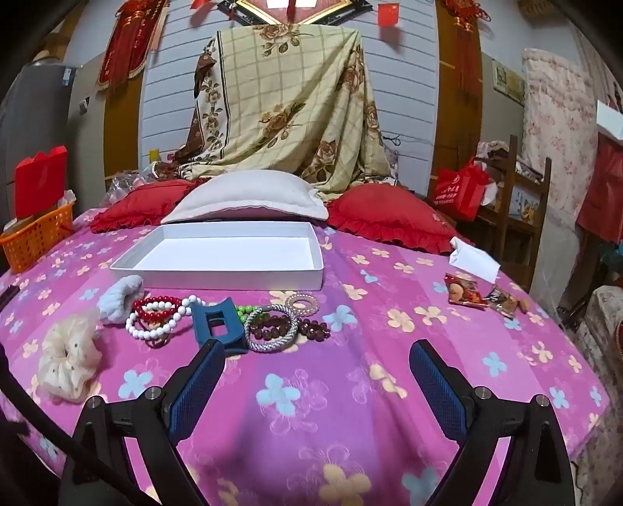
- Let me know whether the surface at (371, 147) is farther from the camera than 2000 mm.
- No.
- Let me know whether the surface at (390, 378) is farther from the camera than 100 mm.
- Yes.
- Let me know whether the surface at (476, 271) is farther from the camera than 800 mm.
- No.
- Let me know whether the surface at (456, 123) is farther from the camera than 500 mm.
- Yes.
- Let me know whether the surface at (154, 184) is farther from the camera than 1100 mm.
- No.
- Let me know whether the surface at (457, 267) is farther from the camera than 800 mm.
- No.
